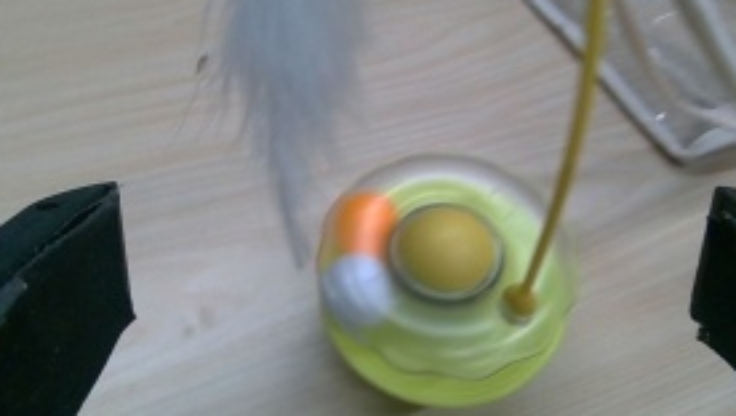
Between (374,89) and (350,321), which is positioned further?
(374,89)

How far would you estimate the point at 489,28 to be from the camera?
1.138ft

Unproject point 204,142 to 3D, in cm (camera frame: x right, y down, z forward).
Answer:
(-8.1, -3.3, 28.4)

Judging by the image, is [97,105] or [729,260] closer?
[729,260]

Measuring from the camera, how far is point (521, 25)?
350mm

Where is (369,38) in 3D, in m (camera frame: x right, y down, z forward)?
(0.001, -0.099, 0.334)

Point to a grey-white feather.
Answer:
(292,25)

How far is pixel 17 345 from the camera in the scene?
0.214 ft

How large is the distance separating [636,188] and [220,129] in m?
0.209

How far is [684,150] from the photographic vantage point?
0.293 m

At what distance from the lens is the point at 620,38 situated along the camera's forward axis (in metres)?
0.342

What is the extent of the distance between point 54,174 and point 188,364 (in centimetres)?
11.7

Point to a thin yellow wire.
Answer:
[590, 65]

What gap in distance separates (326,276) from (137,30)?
0.711 ft

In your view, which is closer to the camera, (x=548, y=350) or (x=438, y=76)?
(x=548, y=350)

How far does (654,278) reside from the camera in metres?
0.259

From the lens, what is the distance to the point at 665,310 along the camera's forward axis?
250 mm

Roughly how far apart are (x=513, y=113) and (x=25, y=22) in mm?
283

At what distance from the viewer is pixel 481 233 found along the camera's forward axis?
0.630 ft
